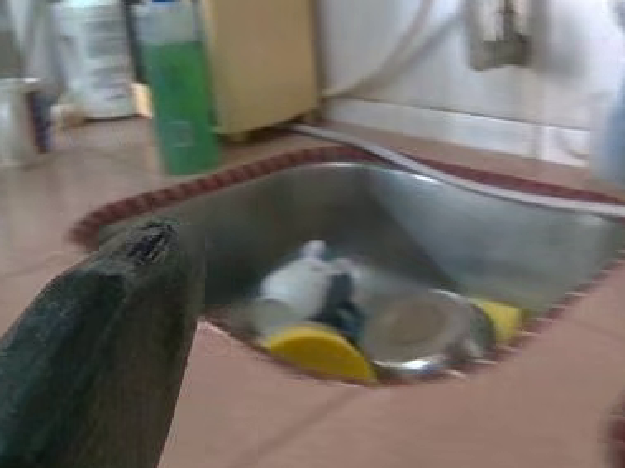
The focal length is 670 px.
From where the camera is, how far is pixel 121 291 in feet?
0.250

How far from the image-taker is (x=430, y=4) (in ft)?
2.234

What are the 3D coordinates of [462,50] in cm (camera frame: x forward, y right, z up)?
(67.3, 15.4, 19.0)

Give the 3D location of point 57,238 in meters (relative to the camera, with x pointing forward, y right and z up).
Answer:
(0.545, -0.202, -0.003)

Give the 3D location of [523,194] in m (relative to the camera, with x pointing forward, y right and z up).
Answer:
(0.564, 0.182, 0.035)

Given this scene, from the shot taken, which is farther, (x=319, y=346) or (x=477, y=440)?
(x=319, y=346)

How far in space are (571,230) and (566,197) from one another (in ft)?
0.094

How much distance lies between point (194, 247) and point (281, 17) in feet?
2.329

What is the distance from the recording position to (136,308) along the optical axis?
7.7 cm

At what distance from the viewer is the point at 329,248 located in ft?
2.410

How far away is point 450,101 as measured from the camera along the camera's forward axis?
0.704 meters

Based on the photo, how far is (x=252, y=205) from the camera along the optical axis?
0.698 meters

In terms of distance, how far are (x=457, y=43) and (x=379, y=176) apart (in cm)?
15.8

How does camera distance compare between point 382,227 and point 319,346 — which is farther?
point 382,227

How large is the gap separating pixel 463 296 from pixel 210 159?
292mm

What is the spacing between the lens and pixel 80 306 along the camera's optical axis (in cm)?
7.2

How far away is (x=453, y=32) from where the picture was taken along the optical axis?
26.48 inches

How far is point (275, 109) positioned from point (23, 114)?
0.272m

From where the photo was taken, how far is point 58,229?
1.870ft

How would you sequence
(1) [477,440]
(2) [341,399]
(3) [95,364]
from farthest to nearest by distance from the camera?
(2) [341,399]
(1) [477,440]
(3) [95,364]

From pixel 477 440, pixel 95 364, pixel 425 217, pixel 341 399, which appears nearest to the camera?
pixel 95 364

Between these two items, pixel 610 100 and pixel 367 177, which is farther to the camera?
pixel 367 177

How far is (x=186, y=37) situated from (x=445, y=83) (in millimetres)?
271
